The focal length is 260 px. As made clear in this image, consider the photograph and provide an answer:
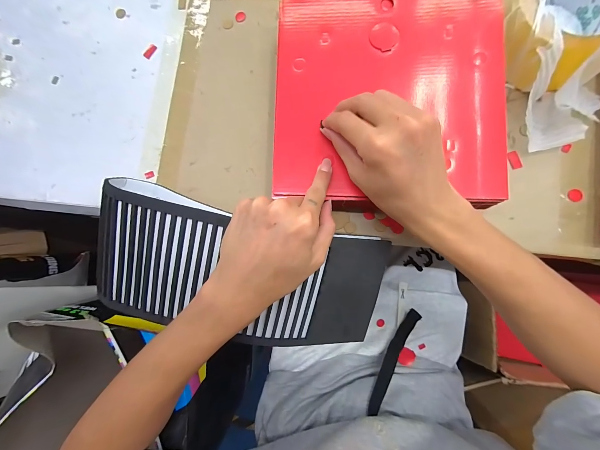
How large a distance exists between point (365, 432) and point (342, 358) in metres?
0.124

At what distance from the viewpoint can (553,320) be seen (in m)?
0.205

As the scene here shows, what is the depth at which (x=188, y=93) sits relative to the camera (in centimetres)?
32.5

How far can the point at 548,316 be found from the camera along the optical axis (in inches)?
8.14

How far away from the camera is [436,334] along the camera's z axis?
42.6 centimetres

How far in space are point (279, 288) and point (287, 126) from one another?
16.3 cm

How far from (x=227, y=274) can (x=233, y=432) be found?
71.7 centimetres

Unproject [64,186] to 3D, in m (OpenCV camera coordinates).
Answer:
(-0.316, -0.052, 0.343)

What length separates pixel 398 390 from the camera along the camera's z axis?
36.5cm

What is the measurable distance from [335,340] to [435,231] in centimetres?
16.5

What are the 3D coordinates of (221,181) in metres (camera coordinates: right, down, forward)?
(-0.094, -0.052, 0.307)

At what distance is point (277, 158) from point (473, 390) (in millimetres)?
674

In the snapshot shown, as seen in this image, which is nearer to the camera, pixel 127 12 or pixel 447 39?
pixel 447 39

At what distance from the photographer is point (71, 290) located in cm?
48.9

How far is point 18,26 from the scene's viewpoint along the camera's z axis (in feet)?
1.192

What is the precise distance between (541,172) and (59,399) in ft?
2.415

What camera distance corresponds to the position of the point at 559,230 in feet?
0.893

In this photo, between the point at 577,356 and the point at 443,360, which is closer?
the point at 577,356

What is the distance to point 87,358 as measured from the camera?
1.443 feet

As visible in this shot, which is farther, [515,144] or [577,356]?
[515,144]

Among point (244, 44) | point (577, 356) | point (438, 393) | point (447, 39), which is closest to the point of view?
point (577, 356)

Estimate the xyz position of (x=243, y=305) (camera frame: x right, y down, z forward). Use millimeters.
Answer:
(-44, 62, 199)

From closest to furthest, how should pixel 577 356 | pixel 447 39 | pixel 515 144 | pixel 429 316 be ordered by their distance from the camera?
pixel 577 356 → pixel 447 39 → pixel 515 144 → pixel 429 316
